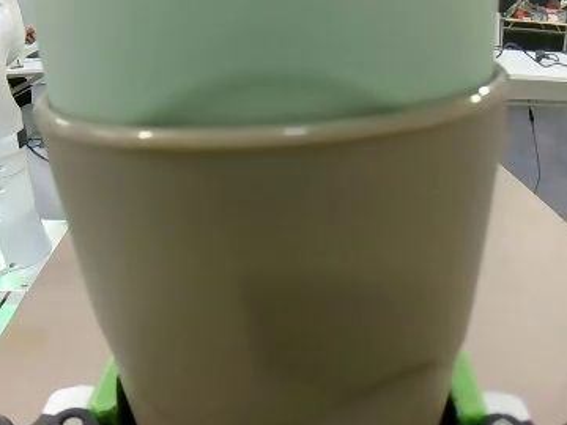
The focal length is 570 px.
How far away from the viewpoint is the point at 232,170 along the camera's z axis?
0.061 meters

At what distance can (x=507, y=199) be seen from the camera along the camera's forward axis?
71.3cm

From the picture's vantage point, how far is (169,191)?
6.4cm

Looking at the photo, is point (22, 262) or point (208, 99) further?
point (22, 262)

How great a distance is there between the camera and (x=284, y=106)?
0.061m

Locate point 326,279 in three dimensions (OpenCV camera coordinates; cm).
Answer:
(0.5, 0.8, 6.9)

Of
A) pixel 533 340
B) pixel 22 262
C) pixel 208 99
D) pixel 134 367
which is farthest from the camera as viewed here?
pixel 22 262

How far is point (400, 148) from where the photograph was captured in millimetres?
63

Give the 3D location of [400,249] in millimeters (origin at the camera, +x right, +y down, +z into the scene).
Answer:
(15, 5, 70)

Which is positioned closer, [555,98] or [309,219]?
[309,219]

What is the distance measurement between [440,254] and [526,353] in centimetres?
40.9

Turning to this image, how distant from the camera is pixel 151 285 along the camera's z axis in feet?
0.236

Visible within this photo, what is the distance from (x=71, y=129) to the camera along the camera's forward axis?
2.62 inches

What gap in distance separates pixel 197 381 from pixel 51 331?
0.425 m

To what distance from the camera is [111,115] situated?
6.4 centimetres

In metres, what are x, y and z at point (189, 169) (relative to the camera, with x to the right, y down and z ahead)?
(-0.010, -0.005, 0.062)

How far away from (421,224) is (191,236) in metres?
0.029

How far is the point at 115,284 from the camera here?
0.076 m

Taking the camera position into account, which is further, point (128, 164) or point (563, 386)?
point (563, 386)

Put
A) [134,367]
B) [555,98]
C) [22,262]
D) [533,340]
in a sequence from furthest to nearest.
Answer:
[555,98]
[22,262]
[533,340]
[134,367]

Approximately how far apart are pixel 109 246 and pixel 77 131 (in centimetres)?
1.6

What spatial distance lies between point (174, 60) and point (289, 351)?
40 mm
